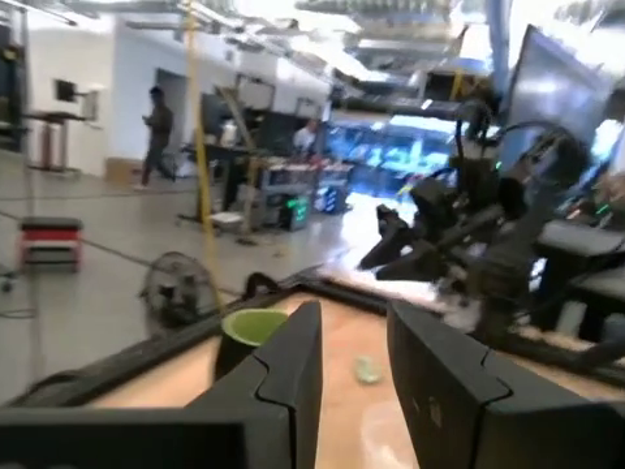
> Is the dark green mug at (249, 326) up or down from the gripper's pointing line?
Down.
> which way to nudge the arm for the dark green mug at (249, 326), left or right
Left.
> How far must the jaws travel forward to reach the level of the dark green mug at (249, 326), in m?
0.287 metres.
